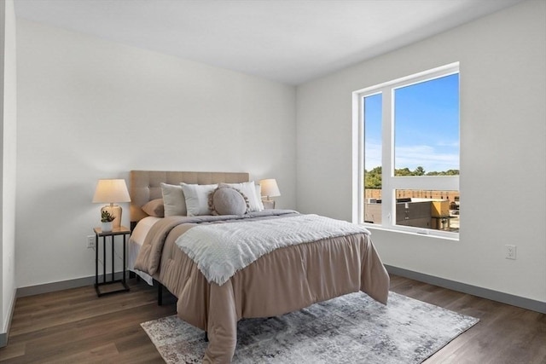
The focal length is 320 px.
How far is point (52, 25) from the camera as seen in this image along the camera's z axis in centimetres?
315

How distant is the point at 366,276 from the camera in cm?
269

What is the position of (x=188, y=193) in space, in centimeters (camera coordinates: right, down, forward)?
(-87, 12, 328)

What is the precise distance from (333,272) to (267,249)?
661 mm

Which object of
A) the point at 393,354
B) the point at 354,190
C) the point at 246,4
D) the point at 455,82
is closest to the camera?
the point at 393,354

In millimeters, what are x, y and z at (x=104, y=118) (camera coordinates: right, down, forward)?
(-1837, -688, 3451)

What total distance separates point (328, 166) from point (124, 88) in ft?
9.35

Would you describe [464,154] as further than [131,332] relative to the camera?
Yes

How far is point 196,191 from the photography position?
329 centimetres

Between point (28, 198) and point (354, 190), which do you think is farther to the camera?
point (354, 190)

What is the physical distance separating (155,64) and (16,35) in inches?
51.3

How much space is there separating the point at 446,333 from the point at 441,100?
2.45 metres

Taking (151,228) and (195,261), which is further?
(151,228)

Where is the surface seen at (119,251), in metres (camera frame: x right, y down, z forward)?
(-1.70, 0.77, 3.52)

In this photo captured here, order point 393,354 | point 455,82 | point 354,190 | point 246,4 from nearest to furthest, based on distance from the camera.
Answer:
point 393,354, point 246,4, point 455,82, point 354,190

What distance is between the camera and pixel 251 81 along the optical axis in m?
4.69

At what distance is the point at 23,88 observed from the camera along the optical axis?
9.87ft

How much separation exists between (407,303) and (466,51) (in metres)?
2.52

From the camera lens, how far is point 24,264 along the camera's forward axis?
119 inches

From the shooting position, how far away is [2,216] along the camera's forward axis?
83.4 inches

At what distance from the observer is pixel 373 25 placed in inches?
124

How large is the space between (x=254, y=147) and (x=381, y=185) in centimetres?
188

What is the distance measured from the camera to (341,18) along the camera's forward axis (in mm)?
3029
